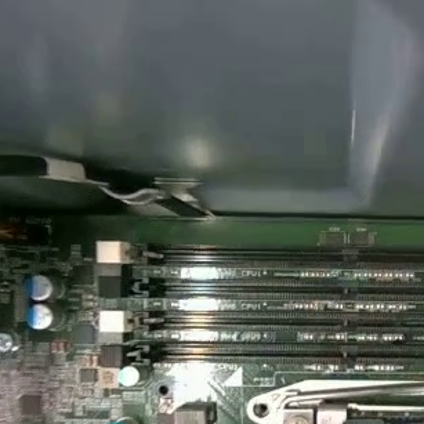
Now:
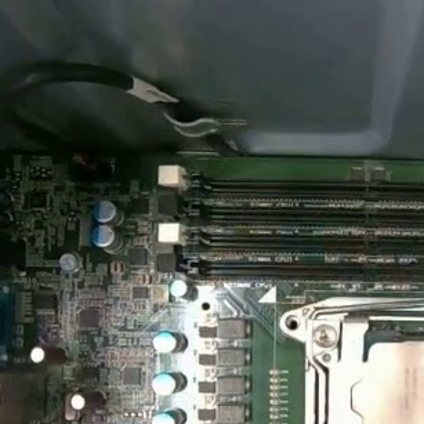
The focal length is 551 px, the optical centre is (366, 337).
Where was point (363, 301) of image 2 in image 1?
[342, 385]
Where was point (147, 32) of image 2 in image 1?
[49, 128]
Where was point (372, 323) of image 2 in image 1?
[351, 411]
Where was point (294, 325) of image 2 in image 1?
[263, 412]
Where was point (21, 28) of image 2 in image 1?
out of view
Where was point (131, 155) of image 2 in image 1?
[71, 213]
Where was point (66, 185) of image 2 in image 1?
out of view
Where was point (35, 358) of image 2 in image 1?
out of view
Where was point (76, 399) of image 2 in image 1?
out of view
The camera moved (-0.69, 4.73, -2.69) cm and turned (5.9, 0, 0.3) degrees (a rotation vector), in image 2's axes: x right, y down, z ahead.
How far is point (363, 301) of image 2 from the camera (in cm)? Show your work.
Match in image 1: (342, 385)
Lens distortion: small
With the camera's turn undone = (342, 385) rotated by (-5.9, 0, -0.3) degrees = (342, 443)
Parallax in y = 443 - 301 = 142 px
Pixels from centre = 443 - 337 = 106 px
Depth = (focal length * move down - pixels from centre * move ahead) / parallax = (551 * 4.73 - 106 * (-2.69)) / 142 = (2606.23 - (-285.14)) / 142 = 2891.37 / 142 = 20.4 cm
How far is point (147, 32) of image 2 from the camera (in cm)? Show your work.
Match in image 1: (49, 128)
Lens distortion: too large to triangulate
Depth by eye: about 13.7 cm
